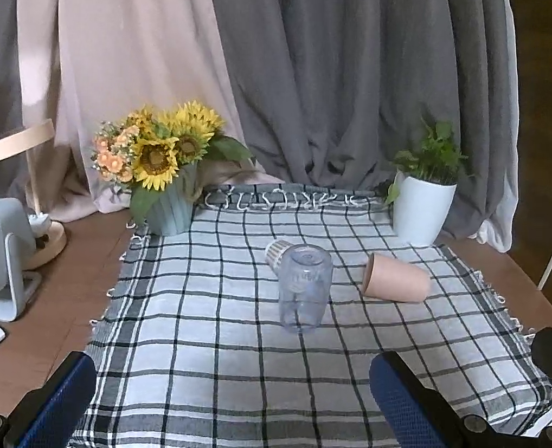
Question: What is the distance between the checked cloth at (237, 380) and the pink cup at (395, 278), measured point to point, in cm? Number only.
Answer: 29.3

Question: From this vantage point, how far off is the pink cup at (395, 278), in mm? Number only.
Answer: 509

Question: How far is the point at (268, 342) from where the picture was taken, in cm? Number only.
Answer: 44.9

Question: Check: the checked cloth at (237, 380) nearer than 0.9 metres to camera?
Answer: yep

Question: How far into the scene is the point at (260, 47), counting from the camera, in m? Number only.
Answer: 0.643

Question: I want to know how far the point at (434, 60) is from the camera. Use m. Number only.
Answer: 0.623

